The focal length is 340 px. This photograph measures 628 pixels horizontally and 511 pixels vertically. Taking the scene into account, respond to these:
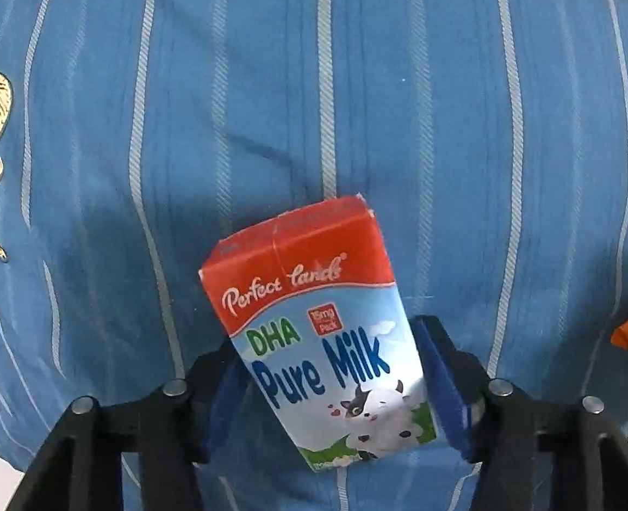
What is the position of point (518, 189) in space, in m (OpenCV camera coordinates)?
(0.067, -0.021, 0.094)

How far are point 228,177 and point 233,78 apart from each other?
3.0cm

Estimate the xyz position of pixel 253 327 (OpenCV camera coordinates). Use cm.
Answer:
(-1.6, 1.9, 8.4)

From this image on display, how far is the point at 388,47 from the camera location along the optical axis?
83 mm

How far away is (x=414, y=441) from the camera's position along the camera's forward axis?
95mm

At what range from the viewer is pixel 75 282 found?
10.7cm

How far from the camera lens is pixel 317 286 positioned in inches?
3.16

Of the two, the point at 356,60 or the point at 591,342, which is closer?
the point at 356,60

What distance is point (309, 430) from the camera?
93mm

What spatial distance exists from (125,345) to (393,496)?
5.60 inches

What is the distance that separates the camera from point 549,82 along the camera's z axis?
8.4cm

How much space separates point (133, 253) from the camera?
0.103 metres

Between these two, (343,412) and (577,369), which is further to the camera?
(577,369)

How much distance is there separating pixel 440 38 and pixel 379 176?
0.049 metres

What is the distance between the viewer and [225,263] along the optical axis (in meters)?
0.080

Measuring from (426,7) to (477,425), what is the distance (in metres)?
0.119

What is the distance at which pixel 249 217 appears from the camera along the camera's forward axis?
0.325 feet

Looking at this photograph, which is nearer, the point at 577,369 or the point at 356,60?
the point at 356,60

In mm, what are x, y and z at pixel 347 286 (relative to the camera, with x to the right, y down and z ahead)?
(8, 7, 80)

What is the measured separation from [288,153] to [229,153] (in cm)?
1.8

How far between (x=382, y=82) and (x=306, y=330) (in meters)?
0.072
